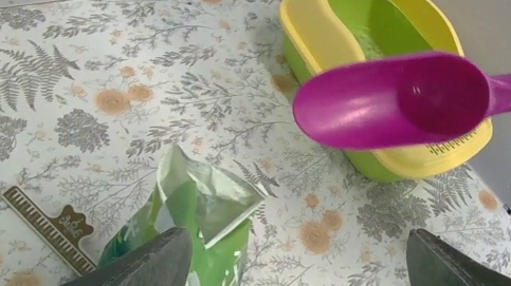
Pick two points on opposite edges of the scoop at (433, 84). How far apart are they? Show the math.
Real span ≈ 5.7 cm
Endpoints: (430, 52), (439, 141)
Apparent span = √((439 − 430)² + (141 − 52)²) = 89 px
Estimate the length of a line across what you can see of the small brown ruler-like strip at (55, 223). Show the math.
Real span ≈ 4.1 cm
Endpoints: (42, 236), (72, 207)
Apparent span = √((72 − 42)² + (236 − 207)²) = 42 px
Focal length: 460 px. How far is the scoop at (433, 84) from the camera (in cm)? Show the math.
Depth = focal length × real span / apparent span = 460 × 5.7 / 89 = 29.5 cm
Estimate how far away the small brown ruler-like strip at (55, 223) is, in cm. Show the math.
Depth = focal length × real span / apparent span = 460 × 4.1 / 42 = 44.9 cm
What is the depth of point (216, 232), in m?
0.299
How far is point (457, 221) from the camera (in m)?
0.741
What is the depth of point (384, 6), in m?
0.838
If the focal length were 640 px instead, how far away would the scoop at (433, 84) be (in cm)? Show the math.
Depth = focal length × real span / apparent span = 640 × 5.7 / 89 = 41.0 cm
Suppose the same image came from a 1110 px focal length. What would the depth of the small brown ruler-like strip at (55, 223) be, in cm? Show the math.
Depth = focal length × real span / apparent span = 1110 × 4.1 / 42 = 108.4 cm
